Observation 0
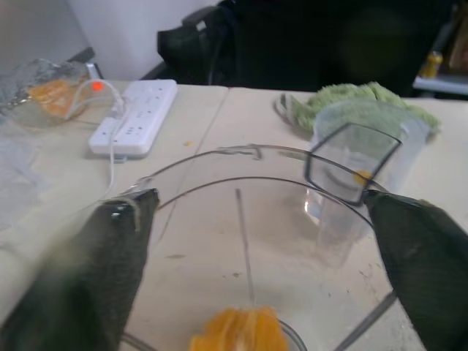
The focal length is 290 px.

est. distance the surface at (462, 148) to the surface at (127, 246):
43.4 cm
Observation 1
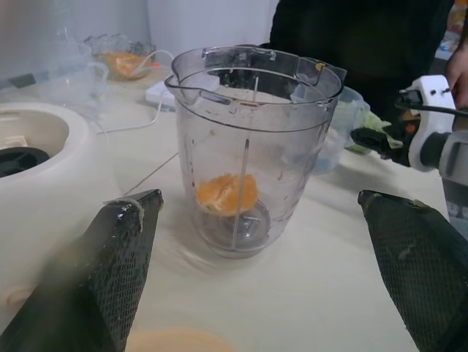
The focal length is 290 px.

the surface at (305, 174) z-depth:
23.7 cm
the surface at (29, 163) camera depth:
18.3 cm
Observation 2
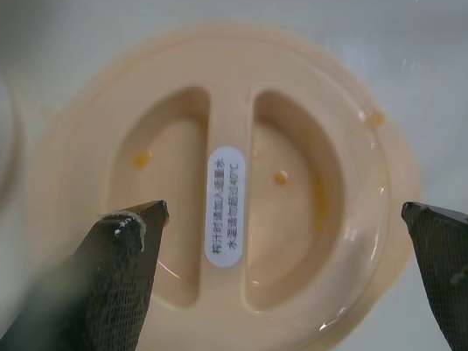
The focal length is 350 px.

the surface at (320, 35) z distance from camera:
14.5 cm
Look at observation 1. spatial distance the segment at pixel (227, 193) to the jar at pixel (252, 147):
5.0 cm
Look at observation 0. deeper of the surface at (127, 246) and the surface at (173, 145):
the surface at (173, 145)
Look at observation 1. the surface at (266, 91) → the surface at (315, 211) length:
16.2 cm
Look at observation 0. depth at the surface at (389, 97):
40.6 cm
